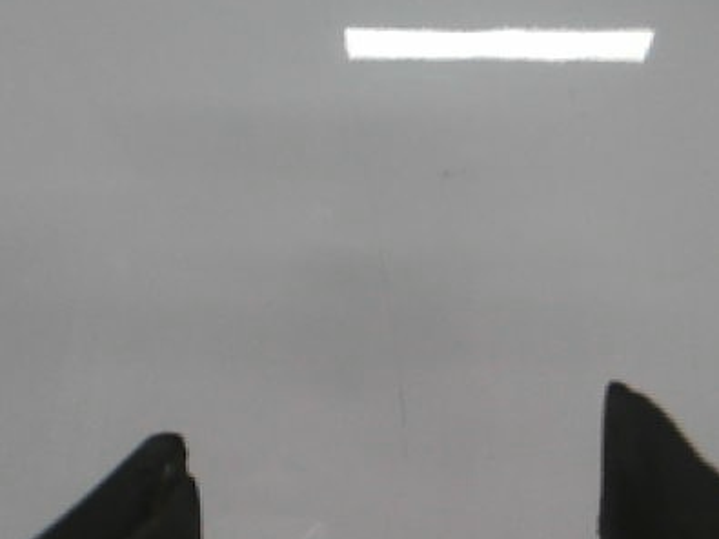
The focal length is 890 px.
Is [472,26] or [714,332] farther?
[714,332]

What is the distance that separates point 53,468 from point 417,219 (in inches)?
7.36

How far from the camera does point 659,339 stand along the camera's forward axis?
0.353 m

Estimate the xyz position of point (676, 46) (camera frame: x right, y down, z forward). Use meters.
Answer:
(0.117, -0.082, 0.326)

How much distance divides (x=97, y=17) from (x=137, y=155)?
53 mm

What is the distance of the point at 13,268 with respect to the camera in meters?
0.366

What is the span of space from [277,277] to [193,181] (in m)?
0.050

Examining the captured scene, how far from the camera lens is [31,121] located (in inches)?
13.81

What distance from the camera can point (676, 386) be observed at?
1.176ft

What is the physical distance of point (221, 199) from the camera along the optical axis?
35.2 cm

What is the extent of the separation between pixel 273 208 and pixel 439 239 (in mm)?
66

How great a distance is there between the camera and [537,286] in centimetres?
35.1

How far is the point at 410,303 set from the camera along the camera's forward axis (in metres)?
0.356

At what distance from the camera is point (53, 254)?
36.3cm

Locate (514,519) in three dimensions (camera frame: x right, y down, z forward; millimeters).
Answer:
(65, 106, 380)

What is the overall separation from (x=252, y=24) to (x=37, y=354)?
160 mm

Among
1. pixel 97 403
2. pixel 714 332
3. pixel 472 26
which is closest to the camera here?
pixel 472 26

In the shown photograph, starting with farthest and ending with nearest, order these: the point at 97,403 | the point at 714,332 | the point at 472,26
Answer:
the point at 97,403 → the point at 714,332 → the point at 472,26

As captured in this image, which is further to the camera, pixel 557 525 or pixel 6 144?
pixel 557 525

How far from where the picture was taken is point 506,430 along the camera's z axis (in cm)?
36.8

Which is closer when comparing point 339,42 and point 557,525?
point 339,42

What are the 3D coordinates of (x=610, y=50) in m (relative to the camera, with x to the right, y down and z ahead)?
(0.093, -0.081, 0.328)

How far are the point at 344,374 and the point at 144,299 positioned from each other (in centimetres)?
8.6
